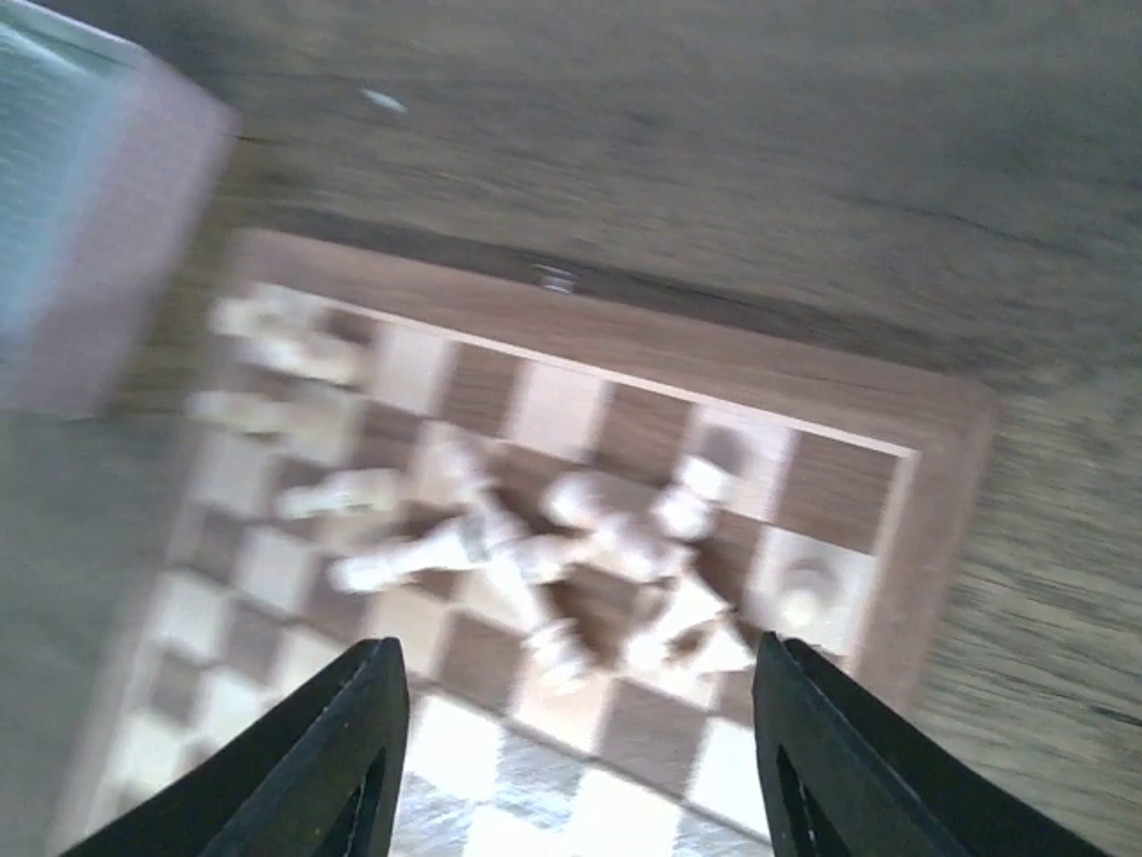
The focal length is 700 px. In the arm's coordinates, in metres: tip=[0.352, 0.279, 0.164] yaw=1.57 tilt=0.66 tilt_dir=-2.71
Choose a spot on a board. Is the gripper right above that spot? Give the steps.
Board: at (866, 450)
Where the gripper would land: (698, 605)
Offset right in the image ≈ 0.048 m
Offset up in the image ≈ 0.045 m
Image right, in the arm's axes = (cos(yaw), sin(yaw)) = (cos(1.57), sin(1.57)) = (0.001, 1.000)
Image up, in the arm's axes = (-sin(yaw), cos(yaw)) = (-1.000, 0.001)
Move = offset right * image right + offset up * image up = 0.048 * (0.001, 1.000) + 0.045 * (-1.000, 0.001) = (-0.045, 0.048) m
New position = tip + move = (0.352, 0.279) + (-0.045, 0.048) = (0.307, 0.327) m
Length of the move = sqrt((-0.045)^2 + 0.048^2) = 0.066 m
Lined up (within 0.02 m)? 0.066 >= 0.02, so no
